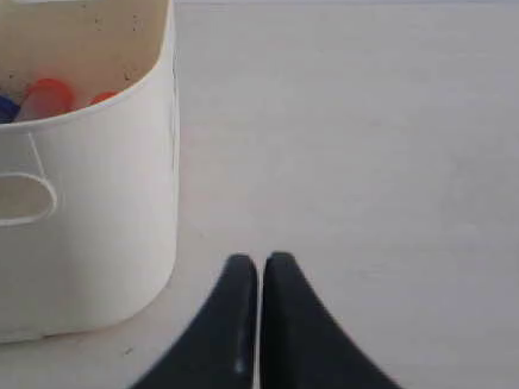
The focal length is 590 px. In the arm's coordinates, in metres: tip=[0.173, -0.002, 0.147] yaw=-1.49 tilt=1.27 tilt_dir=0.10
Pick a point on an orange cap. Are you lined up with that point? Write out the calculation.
Orange cap: pixel (48, 94)
Where the gripper would land if lowered vertically: below the picture
Error right in the picture: about -0.176 m
Error up in the picture: about 0.316 m
Picture right, in the arm's axes = (cos(yaw), sin(yaw)) = (cos(-1.49), sin(-1.49)) = (0.081, -0.997)
Picture up, in the arm's axes = (-sin(yaw), cos(yaw)) = (0.997, 0.081)
Move = error right * picture right + error up * picture up = -0.176 * (0.081, -0.997) + 0.316 * (0.997, 0.081) = (0.301, 0.201) m
Target = tip + move = (0.173, -0.002) + (0.301, 0.201) = (0.474, 0.199) m
Length of the move = sqrt(0.301^2 + 0.201^2) = 0.362 m
Lined up (within 0.02 m)? 0.362 >= 0.02, so no
